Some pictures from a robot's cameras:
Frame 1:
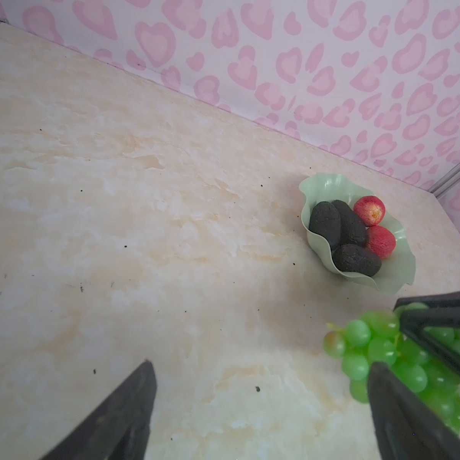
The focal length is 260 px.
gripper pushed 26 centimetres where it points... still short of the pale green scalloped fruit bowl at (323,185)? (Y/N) Y
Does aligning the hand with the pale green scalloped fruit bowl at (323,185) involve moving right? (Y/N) Y
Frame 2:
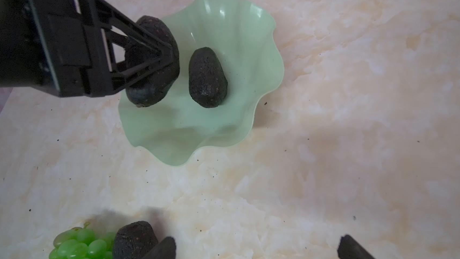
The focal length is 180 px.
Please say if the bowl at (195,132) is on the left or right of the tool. Left
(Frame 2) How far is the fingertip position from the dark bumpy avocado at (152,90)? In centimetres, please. 17 centimetres
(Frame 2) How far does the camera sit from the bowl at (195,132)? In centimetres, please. 27 centimetres
